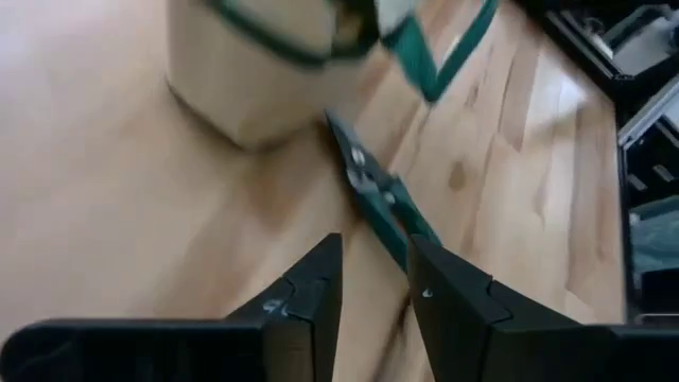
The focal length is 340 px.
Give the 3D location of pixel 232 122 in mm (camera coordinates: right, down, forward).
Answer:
(-72, -47, 227)

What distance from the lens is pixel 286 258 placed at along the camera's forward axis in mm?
249

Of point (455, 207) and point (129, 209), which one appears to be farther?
point (455, 207)

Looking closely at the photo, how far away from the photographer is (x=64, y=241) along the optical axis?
0.624ft

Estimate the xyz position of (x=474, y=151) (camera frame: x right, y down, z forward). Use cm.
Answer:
(15.6, -5.1, 40.3)

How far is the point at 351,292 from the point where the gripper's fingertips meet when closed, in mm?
161

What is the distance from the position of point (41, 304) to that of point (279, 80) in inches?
6.77

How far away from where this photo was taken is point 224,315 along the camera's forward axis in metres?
0.215

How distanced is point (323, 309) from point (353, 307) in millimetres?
202

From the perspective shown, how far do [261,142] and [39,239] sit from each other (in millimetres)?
140

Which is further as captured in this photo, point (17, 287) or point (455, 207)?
point (455, 207)

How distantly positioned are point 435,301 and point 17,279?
8.41 inches

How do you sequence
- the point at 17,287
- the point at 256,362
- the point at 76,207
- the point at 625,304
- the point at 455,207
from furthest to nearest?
the point at 625,304, the point at 455,207, the point at 76,207, the point at 17,287, the point at 256,362

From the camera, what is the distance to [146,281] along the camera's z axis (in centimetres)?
20.2

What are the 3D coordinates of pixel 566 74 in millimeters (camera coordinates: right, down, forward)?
(417, -223, 635)

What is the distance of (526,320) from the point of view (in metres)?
0.056

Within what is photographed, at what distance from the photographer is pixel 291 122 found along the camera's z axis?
241 millimetres

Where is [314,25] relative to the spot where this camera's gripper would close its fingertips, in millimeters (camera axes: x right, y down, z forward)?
(-24, -101, 56)

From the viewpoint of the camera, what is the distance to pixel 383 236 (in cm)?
27.1

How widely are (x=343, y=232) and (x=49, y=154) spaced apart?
0.198 metres

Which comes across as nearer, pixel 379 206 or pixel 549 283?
pixel 379 206

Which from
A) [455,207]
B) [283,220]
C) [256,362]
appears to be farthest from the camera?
[455,207]

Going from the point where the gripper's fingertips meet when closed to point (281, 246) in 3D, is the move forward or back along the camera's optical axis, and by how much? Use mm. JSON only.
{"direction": "forward", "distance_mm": 140}

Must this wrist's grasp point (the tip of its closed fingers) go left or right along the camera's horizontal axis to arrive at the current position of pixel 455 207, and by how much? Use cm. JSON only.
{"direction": "right", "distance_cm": 10.6}

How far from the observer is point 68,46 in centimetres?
23.0

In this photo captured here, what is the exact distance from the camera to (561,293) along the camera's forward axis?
0.381 metres

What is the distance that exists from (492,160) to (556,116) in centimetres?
22.6
